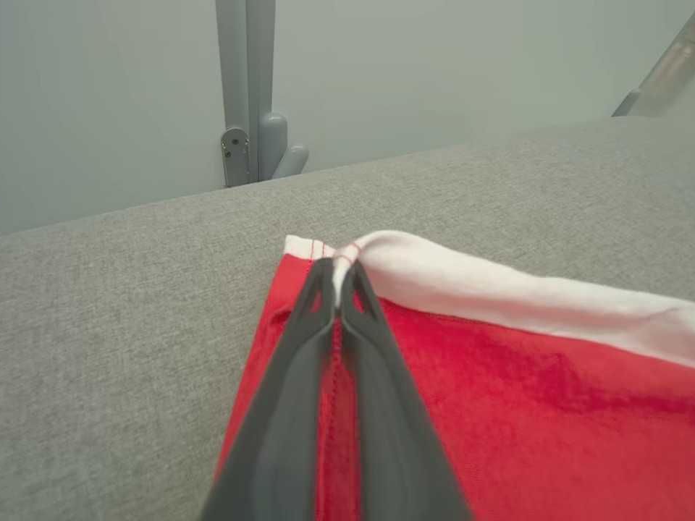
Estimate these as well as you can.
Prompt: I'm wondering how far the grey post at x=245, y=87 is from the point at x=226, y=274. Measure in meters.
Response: roughly 0.360 m

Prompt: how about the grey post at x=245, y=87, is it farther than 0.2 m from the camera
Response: yes

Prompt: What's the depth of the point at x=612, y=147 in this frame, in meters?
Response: I'd estimate 0.333 m.

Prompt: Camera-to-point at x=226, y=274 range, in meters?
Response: About 0.147 m from the camera.

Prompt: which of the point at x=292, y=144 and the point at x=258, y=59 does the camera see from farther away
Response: The point at x=292, y=144 sits farther back.

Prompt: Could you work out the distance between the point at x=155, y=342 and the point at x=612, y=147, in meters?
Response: Roughly 0.400 m in a straight line.

